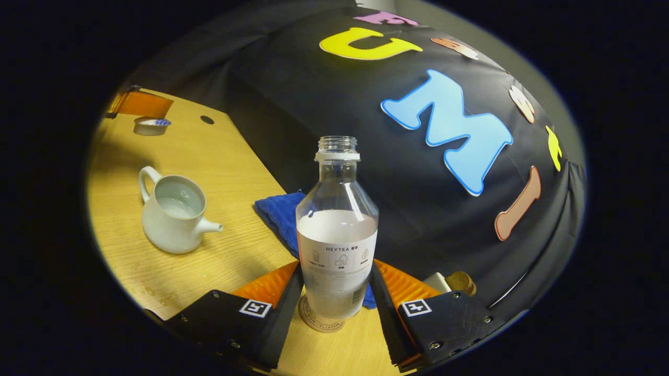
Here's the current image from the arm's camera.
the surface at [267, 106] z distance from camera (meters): 0.421
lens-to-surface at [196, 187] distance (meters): 0.149
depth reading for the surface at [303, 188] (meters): 0.432
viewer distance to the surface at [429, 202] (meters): 0.359
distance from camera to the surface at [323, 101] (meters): 0.385
